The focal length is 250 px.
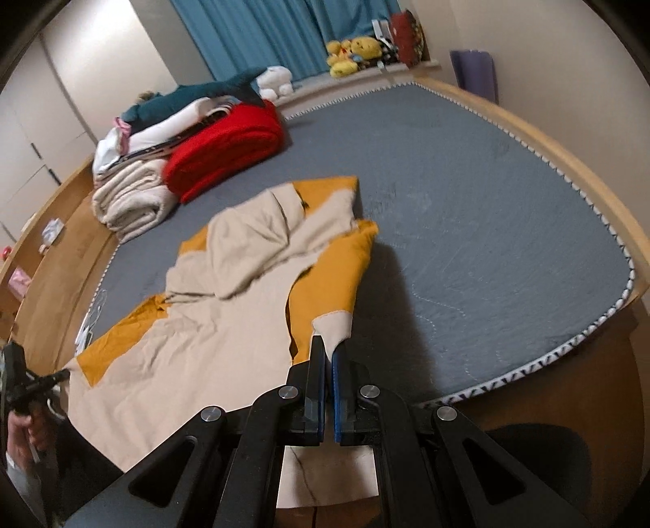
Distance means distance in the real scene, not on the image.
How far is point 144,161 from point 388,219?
1.20m

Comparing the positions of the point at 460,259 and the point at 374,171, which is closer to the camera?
the point at 460,259

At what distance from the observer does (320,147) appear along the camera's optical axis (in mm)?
838

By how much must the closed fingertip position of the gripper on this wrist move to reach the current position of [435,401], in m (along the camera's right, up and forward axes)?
(0.142, -0.129, 0.147)

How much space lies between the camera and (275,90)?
1182 millimetres

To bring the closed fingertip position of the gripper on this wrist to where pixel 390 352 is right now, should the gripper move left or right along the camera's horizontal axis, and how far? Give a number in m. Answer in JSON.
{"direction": "right", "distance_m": 0.091}

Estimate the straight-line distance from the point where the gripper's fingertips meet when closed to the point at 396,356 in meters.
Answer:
0.24

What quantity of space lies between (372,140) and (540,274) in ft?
2.16

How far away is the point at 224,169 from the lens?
988 millimetres

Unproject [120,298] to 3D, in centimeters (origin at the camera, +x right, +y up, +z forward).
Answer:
(-85.7, -9.9, 78.3)

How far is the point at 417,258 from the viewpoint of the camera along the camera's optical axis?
418mm

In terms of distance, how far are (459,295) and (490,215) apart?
20.2cm

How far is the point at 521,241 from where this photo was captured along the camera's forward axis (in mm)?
350

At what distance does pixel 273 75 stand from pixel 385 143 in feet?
3.28

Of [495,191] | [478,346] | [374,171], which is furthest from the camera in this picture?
[374,171]

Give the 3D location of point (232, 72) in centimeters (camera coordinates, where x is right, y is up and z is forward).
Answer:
(-75.1, 163.2, 142.0)

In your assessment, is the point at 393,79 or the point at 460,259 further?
the point at 393,79

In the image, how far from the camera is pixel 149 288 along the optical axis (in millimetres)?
714

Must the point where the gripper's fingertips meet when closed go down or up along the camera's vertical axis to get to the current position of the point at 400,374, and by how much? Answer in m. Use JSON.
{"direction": "down", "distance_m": 0.100}

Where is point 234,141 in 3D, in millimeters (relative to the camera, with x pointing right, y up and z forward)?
(-374, 546, 872)

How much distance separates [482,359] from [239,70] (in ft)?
7.50

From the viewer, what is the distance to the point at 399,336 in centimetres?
35.0

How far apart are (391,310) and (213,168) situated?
3.270 feet

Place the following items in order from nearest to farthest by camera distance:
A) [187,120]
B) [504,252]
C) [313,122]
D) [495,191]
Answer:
1. [504,252]
2. [495,191]
3. [187,120]
4. [313,122]

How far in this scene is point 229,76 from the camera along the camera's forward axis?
1.44 m

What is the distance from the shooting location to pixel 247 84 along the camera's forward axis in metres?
0.84

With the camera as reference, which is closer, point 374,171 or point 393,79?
point 374,171
